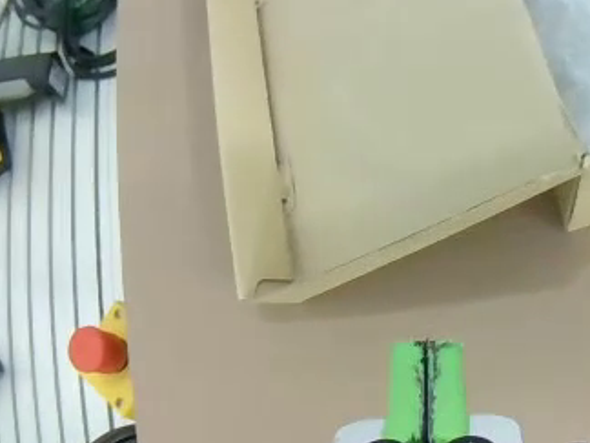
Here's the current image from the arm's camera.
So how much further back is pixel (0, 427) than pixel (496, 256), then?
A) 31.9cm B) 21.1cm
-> B
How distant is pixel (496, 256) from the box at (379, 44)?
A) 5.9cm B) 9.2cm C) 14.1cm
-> C
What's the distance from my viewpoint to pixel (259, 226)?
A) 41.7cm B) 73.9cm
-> A
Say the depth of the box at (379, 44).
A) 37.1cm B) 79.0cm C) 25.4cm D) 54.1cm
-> A
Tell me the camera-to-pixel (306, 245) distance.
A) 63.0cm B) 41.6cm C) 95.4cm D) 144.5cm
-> B
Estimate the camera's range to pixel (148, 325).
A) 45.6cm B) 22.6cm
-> A
